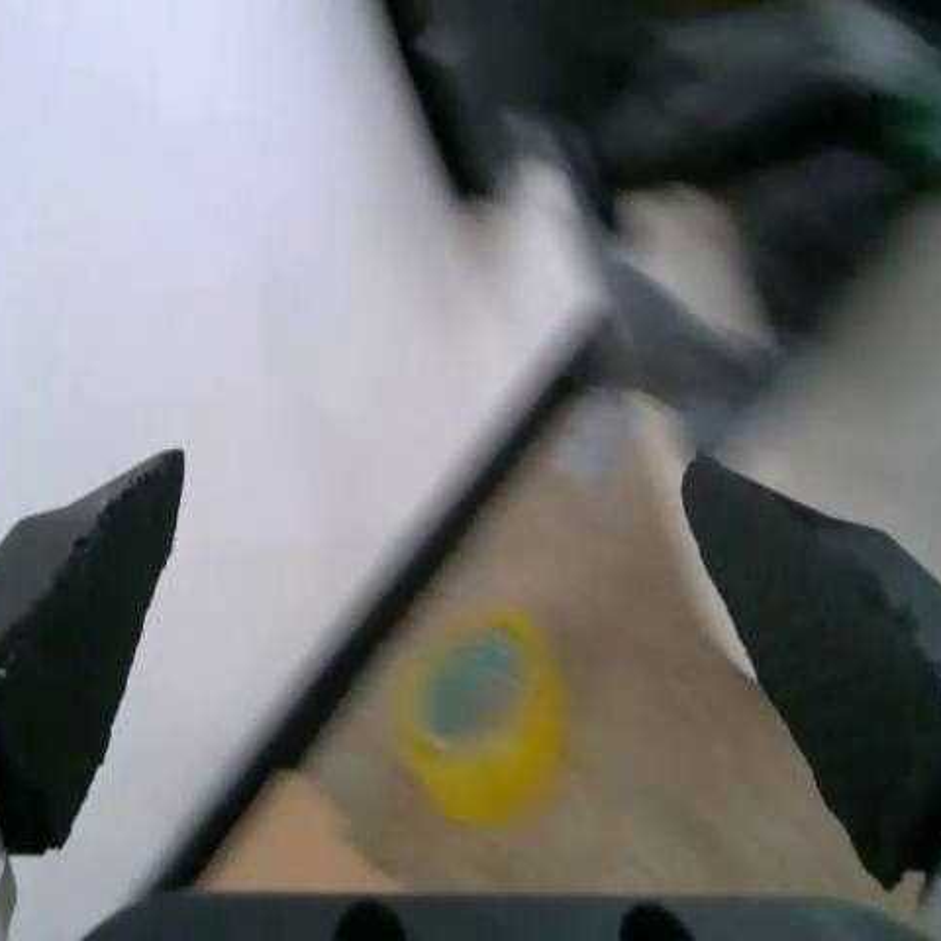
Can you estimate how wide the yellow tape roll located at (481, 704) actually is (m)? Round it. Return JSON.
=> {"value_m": 0.12}
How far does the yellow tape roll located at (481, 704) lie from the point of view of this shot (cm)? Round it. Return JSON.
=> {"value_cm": 45}
